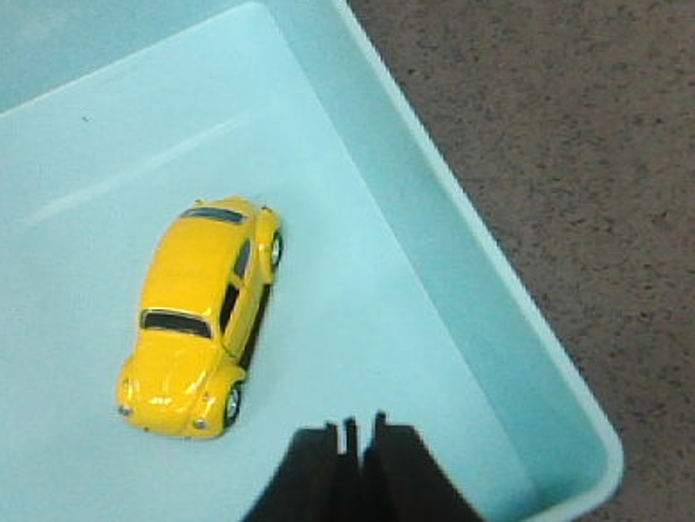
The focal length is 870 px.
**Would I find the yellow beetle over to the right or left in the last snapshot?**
Left

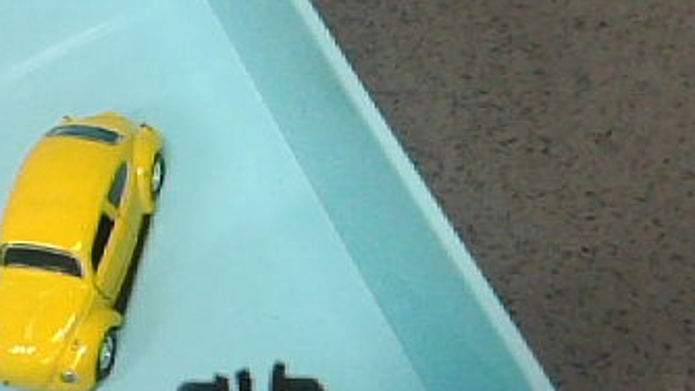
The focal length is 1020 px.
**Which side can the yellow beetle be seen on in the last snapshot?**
Left

